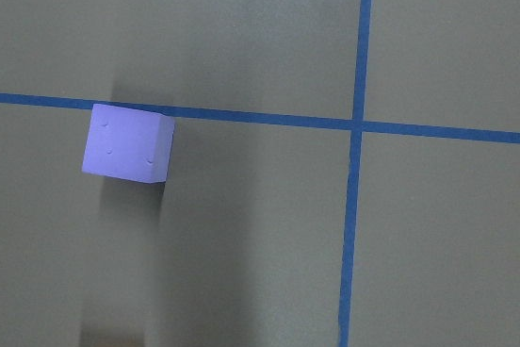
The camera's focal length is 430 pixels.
the purple block at x=129, y=140 aperture needed	7.6 cm
the purple block at x=129, y=140 z-depth	37.2 cm
